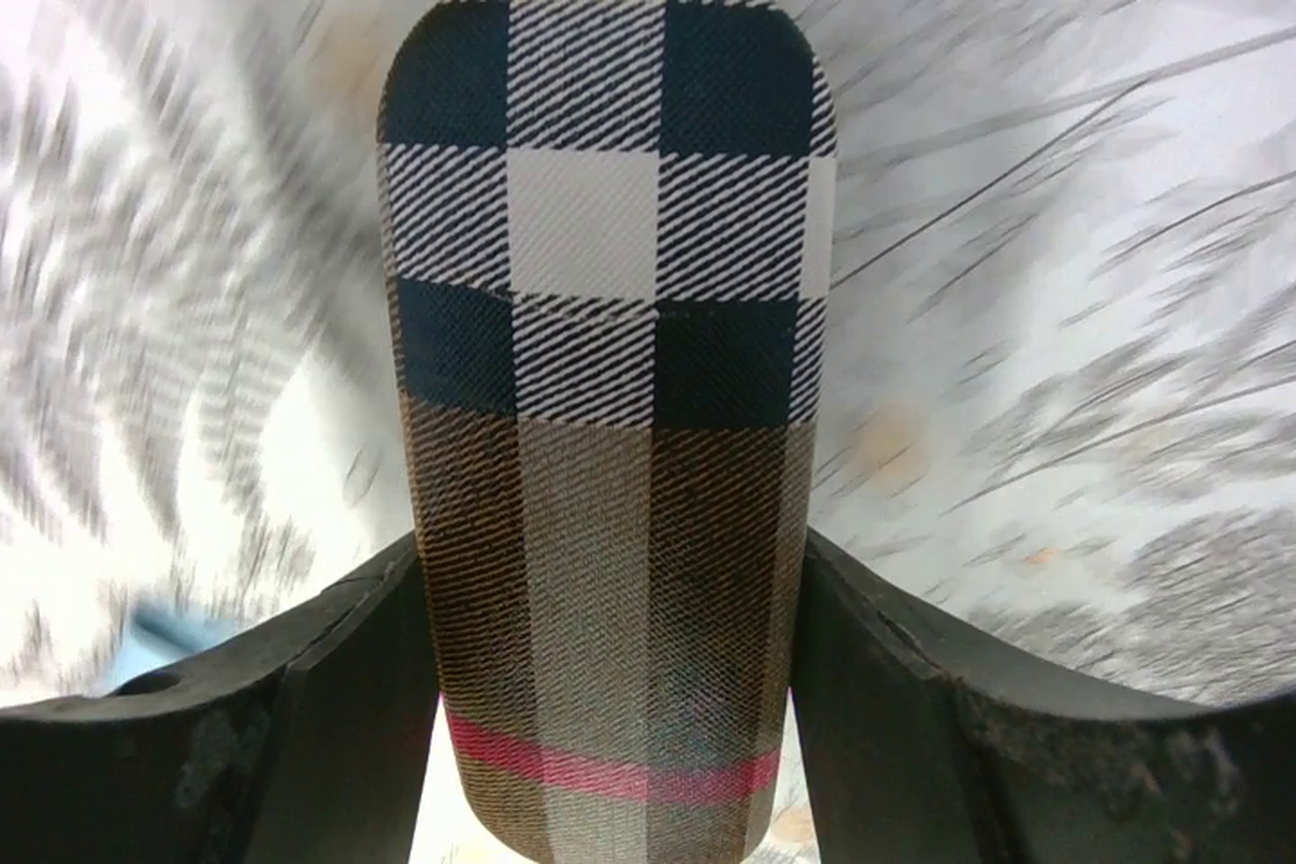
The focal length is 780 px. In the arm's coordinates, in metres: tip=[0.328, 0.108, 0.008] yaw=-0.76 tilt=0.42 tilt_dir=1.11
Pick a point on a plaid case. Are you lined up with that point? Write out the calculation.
Plaid case: at (609, 126)
Where the gripper would land: (615, 536)
Gap right in the image ≈ 0.004 m
Gap up in the image ≈ 0.076 m
Image right, in the arm's axes = (cos(yaw), sin(yaw)) = (cos(-0.76), sin(-0.76)) = (0.725, -0.689)
Image up, in the arm's axes = (-sin(yaw), cos(yaw)) = (0.689, 0.725)
Move = gap right · image right + gap up · image up = 0.004 · (0.725, -0.689) + 0.076 · (0.689, 0.725) = (0.055, 0.052) m
New position = tip + move = (0.328, 0.108) + (0.055, 0.052) = (0.383, 0.160) m
Distance to move = √(0.055² + 0.052²) = 0.076 m
Lined up (within 0.02 m)? 0.076 ≥ 0.02, so no
